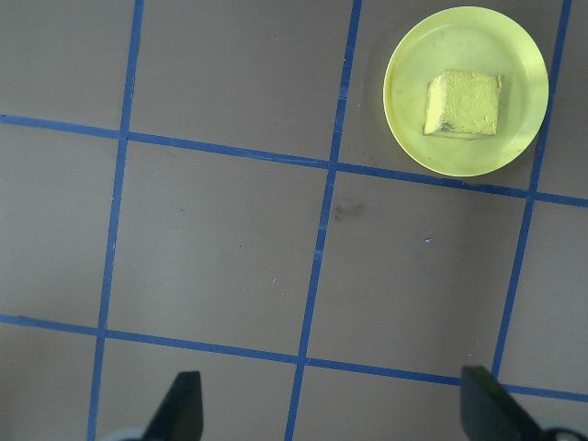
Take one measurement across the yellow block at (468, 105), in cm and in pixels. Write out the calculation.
Real span ≈ 7.7 cm
Endpoints: (426, 101), (498, 108)
Span in pixels = √((498 - 426)² + (108 - 101)²) = 72 px
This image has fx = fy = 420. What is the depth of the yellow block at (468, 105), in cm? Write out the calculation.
Distance from the camera = focal length · real span / span in pixels = 420 · 7.7 / 72 = 44.9 cm
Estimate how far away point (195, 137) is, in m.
0.49
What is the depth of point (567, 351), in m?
0.52
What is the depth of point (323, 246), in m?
0.50
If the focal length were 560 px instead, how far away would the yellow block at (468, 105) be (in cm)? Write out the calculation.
Distance from the camera = focal length · real span / span in pixels = 560 · 7.7 / 72 = 59.9 cm
